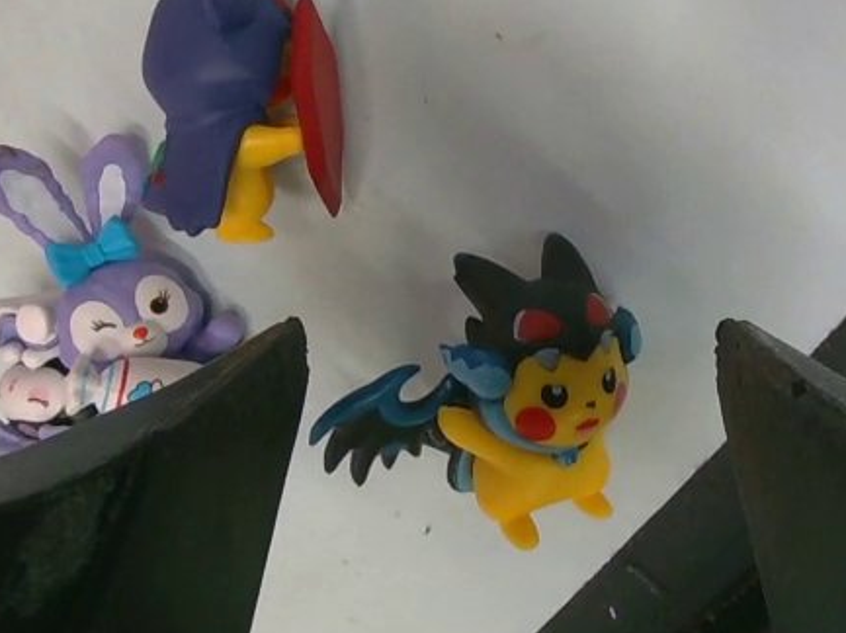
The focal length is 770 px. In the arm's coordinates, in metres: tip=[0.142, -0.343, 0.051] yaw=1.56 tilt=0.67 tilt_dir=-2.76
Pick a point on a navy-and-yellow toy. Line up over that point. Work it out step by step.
Navy-and-yellow toy: at (520, 411)
Where the gripper would land: (515, 331)
Gap right in the image ≈ 0.002 m
Gap up in the image ≈ -0.016 m
Image right, in the arm's axes = (cos(yaw), sin(yaw)) = (cos(1.56), sin(1.56)) = (0.011, 1.000)
Image up, in the arm's axes = (-sin(yaw), cos(yaw)) = (-1.000, 0.011)
Move = gap right × image right + gap up × image up = 0.002 × (0.011, 1.000) + (-0.016) × (-1.000, 0.011) = (0.016, 0.002) m
Goal = tip + move = (0.142, -0.343) + (0.016, 0.002) = (0.158, -0.341) m
Length of the move = √(0.016² + 0.002²) = 0.016 m
Lined up already (within 0.02 m)? 0.016 < 0.02, so yes
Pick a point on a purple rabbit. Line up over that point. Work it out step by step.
Purple rabbit: at (126, 303)
Where the gripper would land: (515, 331)
Gap right in the image ≈ -0.111 m
Gap up in the image ≈ -0.009 m (measured parallel to the ground, though from here the point appears above the landing spot)
Image right, in the arm's axes = (cos(yaw), sin(yaw)) = (cos(1.56), sin(1.56)) = (0.011, 1.000)
Image up, in the arm's axes = (-sin(yaw), cos(yaw)) = (-1.000, 0.011)
Move = gap right × image right + gap up × image up = -0.111 × (0.011, 1.000) + (-0.009) × (-1.000, 0.011) = (0.008, -0.111) m
Goal = tip + move = (0.142, -0.343) + (0.008, -0.111) = (0.150, -0.454) m
Length of the move = √(0.008² + (-0.111)²) = 0.111 m
Lined up already (within 0.02 m)? 0.111 ≥ 0.02, so no
